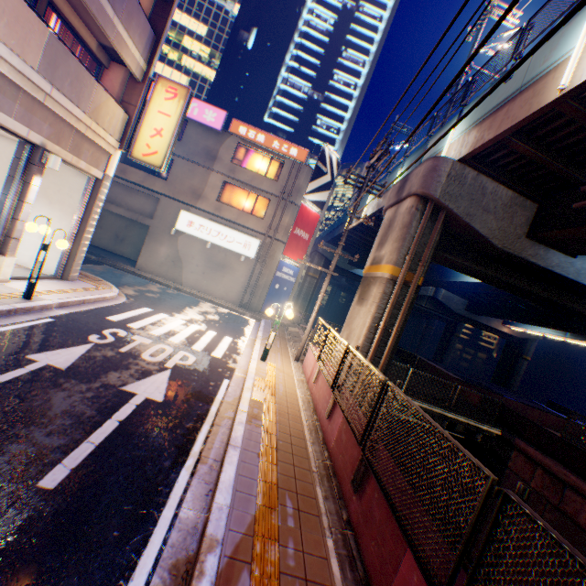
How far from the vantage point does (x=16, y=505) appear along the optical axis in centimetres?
322

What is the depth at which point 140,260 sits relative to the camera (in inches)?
850

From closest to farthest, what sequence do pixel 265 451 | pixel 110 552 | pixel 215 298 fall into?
pixel 110 552 → pixel 265 451 → pixel 215 298

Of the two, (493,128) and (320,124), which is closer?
(493,128)

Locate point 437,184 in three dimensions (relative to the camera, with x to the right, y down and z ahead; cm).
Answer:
(513, -386, 1043)

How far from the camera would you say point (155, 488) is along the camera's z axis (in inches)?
161

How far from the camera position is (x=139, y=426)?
5.24m

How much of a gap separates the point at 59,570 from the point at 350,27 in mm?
66329

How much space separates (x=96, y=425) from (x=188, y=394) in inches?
89.0

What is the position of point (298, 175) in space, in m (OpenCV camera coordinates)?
(0.37, -8.68, 21.61)

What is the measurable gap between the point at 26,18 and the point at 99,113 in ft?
10.4

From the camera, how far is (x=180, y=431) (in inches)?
217

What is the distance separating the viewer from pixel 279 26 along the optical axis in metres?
47.7

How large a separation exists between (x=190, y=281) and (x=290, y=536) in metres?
20.0

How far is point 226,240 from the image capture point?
71.1ft

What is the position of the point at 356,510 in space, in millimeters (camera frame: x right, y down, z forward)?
(968, 3308, 4457)

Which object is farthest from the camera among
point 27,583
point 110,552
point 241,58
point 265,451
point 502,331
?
point 241,58

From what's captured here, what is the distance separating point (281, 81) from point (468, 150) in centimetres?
4932

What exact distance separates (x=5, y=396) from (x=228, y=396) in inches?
168

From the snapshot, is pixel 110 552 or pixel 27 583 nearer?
pixel 27 583

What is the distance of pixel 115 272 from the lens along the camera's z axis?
1833 cm

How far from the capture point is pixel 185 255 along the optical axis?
71.5 feet

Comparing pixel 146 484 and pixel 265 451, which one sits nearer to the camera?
pixel 146 484
